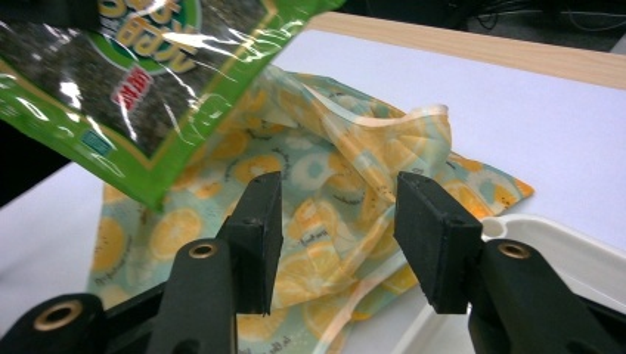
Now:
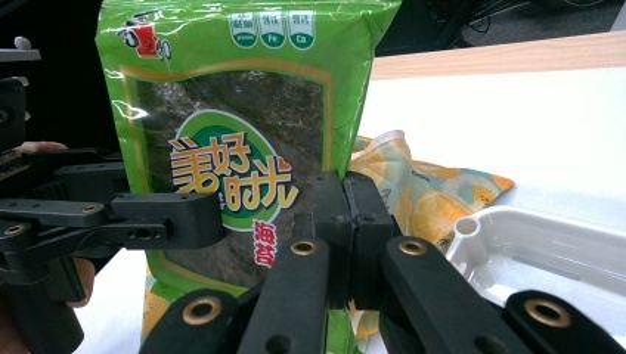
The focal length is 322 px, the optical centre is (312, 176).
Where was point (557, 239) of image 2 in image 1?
[580, 262]
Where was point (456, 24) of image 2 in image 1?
[466, 13]
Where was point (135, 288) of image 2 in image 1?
[82, 211]
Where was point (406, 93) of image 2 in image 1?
[429, 68]
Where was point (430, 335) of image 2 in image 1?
on the gripper
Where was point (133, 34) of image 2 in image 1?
out of view
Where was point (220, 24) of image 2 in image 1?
out of view
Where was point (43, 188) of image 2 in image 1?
out of view
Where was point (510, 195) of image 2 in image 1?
[529, 203]
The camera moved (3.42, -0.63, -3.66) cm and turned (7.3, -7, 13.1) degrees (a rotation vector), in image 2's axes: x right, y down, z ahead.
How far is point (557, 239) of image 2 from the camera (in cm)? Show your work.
In image 1: (580, 262)
Lens distortion: small
Corrected for the turn = (580, 262) rotated by (-7.3, 7, -13.1) degrees = (686, 242)
Parallax in x = 686 − 557 = 129 px
Pixels from centre = 686 − 312 = 374 px
Depth = (focal length × move right − pixels from centre × move ahead) ÷ parallax = (322 × 3.42 − 374 × (-3.66)) ÷ 129 = (1101.24 − (-1368.84)) ÷ 129 = 2470.08 ÷ 129 = 19.1 cm
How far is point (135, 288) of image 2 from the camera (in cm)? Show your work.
In image 1: (82, 211)
Lens distortion: small
Corrected for the turn = (82, 211) rotated by (-7.3, 7, -13.1) degrees = (148, 294)
Parallax in x = 148 − 135 = 13 px
Pixels from centre = 148 − 312 = -164 px
Depth = (focal length × move right − pixels from centre × move ahead) ÷ parallax = (322 × 3.42 − (-164) × (-3.66)) ÷ 13 = (1101.24 − 600.24) ÷ 13 = 501 ÷ 13 = 38.5 cm
